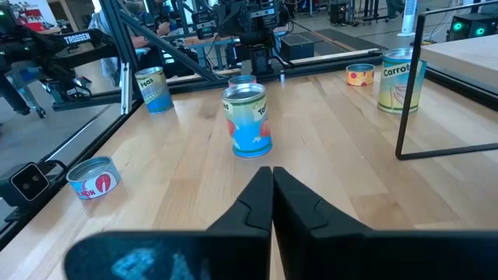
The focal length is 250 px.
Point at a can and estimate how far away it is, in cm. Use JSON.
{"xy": [244, 96], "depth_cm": 36.5}
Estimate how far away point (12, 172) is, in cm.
34.9
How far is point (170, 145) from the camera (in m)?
0.469
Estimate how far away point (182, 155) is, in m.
0.434
